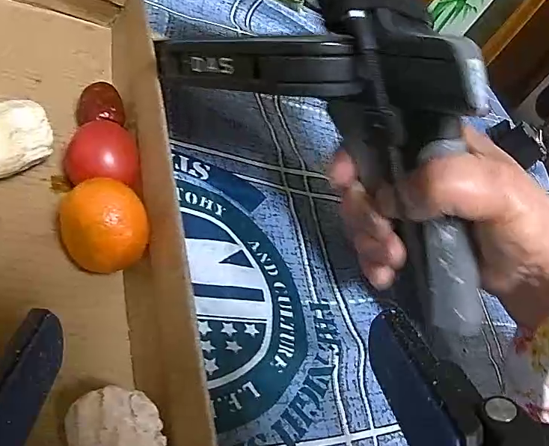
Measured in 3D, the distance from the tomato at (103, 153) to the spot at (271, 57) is 7.2 cm.
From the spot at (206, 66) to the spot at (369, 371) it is 15.6 cm.
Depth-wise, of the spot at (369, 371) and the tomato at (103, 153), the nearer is the tomato at (103, 153).
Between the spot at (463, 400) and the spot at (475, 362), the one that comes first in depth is the spot at (463, 400).
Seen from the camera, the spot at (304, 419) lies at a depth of 18.0 cm.
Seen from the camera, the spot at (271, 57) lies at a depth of 15.5 cm.
